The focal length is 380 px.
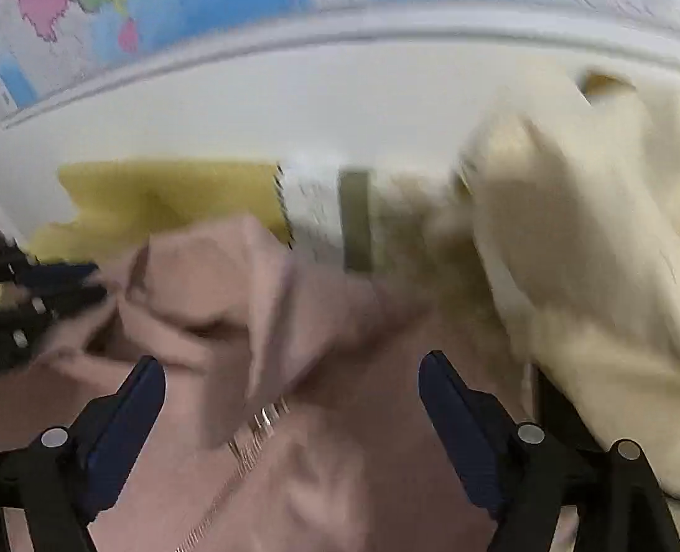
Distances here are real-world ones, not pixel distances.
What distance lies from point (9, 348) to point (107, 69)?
34.2 cm

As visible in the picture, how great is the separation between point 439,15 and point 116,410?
0.273m

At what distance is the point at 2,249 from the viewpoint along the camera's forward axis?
0.178m

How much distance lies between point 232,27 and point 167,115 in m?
0.150

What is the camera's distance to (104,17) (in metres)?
0.270

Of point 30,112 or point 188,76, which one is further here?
point 30,112

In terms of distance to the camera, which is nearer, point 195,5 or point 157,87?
point 195,5

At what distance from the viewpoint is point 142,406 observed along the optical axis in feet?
0.280

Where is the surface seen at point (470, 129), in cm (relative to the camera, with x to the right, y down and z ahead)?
(10.2, -10.9, 26.4)

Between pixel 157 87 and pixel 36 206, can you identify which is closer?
pixel 157 87

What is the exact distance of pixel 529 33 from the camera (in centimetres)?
19.0

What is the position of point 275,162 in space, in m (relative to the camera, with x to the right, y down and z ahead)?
(-0.060, -0.110, 0.353)

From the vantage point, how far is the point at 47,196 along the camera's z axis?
658 millimetres

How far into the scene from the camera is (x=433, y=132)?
27.8cm

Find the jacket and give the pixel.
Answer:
(319, 510)

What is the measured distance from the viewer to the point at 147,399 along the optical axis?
0.089m

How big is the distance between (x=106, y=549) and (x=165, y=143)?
0.419 meters

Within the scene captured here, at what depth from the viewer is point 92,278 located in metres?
0.224
